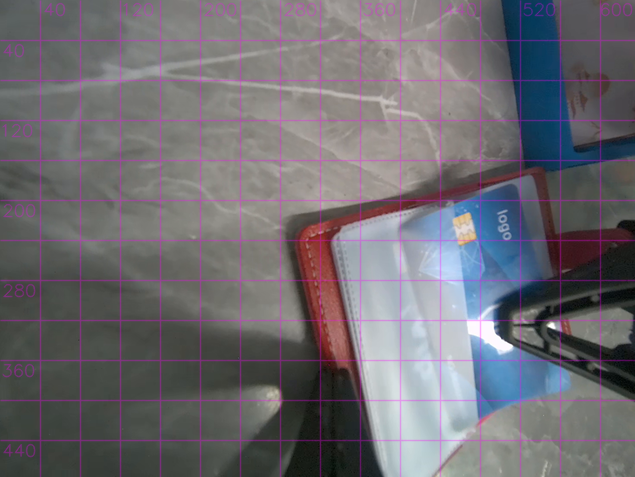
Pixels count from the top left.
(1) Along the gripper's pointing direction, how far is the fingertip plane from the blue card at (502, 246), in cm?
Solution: 4.4
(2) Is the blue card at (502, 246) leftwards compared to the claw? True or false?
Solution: False
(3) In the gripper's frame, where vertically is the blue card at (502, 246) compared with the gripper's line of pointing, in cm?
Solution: 2.3 up
